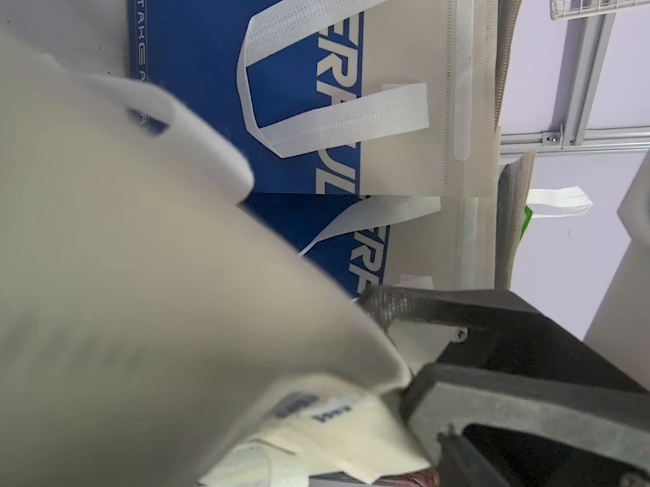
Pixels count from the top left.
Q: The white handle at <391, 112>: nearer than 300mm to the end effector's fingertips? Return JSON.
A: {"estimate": true}
